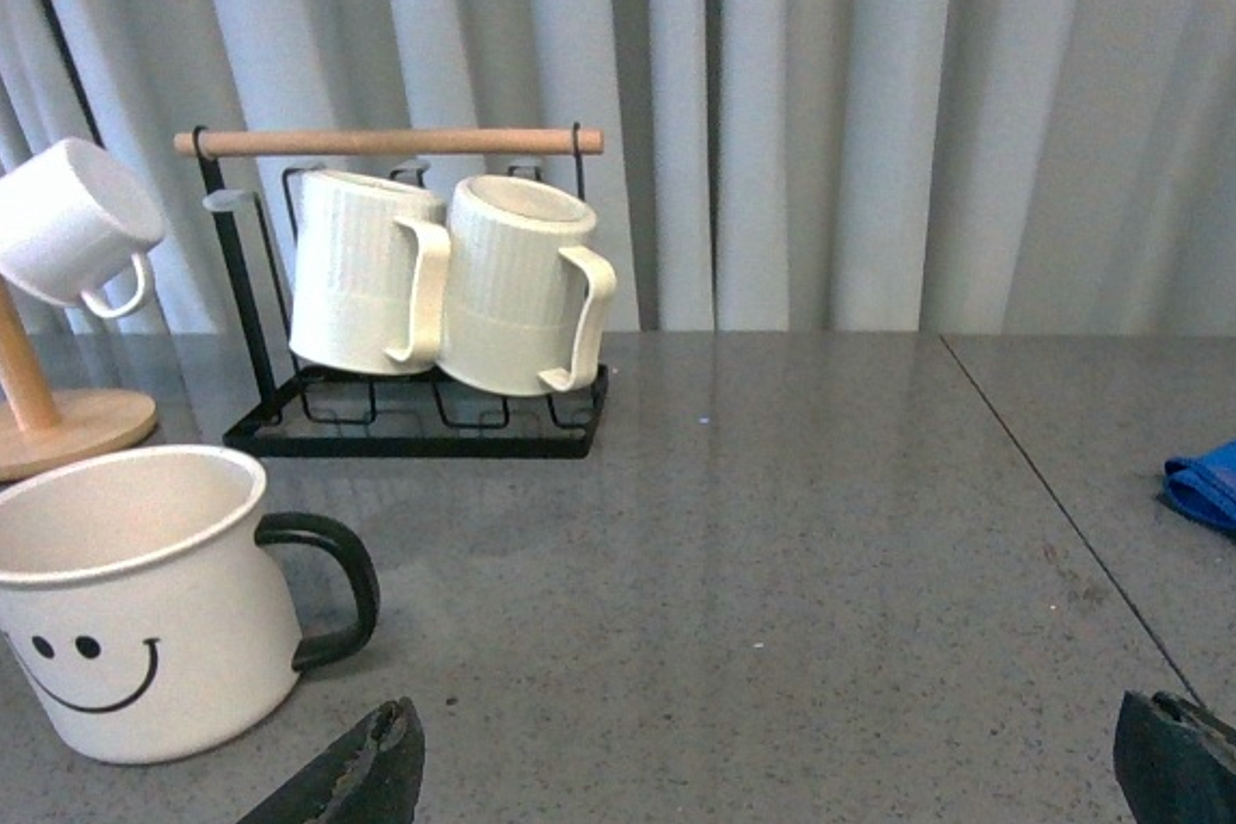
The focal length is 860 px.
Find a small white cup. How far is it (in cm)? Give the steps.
Pixel: (374, 238)
Edge pixels: (363, 371), (379, 180)
Apparent size = sqrt((379 - 363)^2 + (371 - 180)^2) = 192 px
True size: about 10.0 cm
Distance = focal length * true size / apparent size = 860 * 10.0 / 192 = 44.8 cm
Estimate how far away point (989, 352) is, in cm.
68.5
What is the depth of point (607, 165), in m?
0.67
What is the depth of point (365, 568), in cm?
31.8
